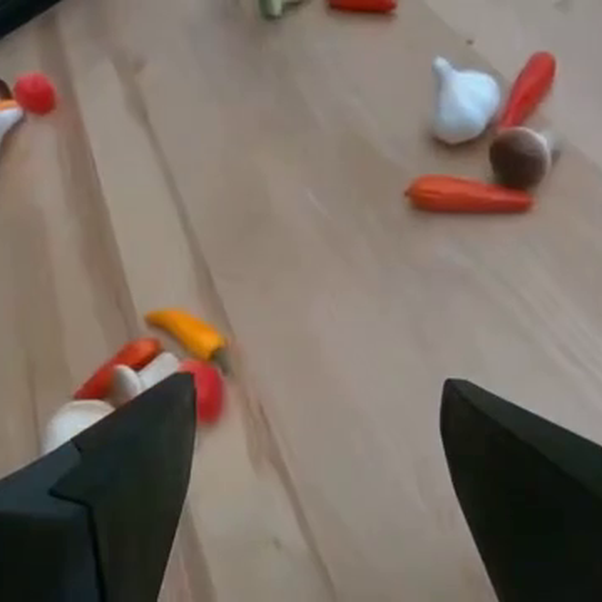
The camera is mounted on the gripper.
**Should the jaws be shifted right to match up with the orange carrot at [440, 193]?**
yes

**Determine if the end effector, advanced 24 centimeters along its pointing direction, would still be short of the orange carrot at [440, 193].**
no

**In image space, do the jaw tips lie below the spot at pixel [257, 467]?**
no

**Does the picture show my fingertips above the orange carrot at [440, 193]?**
no

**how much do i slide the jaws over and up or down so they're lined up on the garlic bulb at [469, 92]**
8.3 centimeters to the right / 5.9 centimeters up

